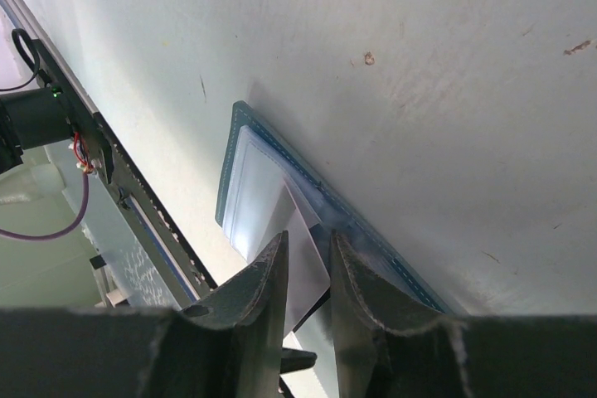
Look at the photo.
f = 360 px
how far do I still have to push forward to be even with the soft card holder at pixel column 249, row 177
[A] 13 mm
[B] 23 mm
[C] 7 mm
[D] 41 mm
[D]

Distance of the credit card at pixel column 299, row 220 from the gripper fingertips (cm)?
1.0 cm

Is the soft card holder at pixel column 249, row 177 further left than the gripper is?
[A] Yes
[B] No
[A]

